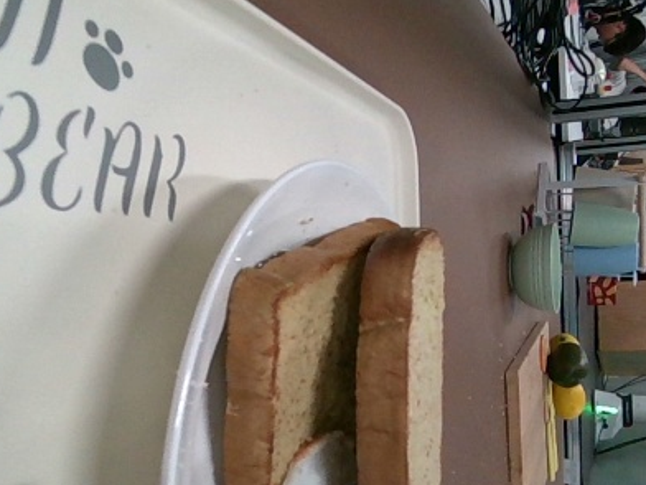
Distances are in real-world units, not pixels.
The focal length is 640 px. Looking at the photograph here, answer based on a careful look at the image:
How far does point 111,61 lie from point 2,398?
0.101m

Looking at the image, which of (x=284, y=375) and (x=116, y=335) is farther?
(x=284, y=375)

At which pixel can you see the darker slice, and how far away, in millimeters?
(279,391), 209 millimeters

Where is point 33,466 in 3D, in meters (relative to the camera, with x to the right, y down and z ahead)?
(-0.074, 0.057, 0.160)

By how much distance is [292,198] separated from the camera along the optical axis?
228 millimetres

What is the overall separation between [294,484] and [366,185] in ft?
0.413

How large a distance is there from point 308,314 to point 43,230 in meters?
0.090

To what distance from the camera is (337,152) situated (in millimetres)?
336

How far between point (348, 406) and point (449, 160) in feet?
1.123

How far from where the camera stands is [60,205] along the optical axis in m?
0.172

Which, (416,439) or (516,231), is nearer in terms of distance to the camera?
(416,439)

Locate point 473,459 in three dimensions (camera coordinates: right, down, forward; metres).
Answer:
(0.148, 0.213, 0.619)

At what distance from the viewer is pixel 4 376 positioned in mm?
154

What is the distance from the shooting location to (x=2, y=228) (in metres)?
0.156

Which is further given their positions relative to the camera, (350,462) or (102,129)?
(350,462)

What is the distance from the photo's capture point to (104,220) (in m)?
0.187

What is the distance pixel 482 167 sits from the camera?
2.268 ft

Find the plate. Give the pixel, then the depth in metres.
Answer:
(196,358), 0.188 metres

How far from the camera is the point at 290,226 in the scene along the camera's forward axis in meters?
0.234
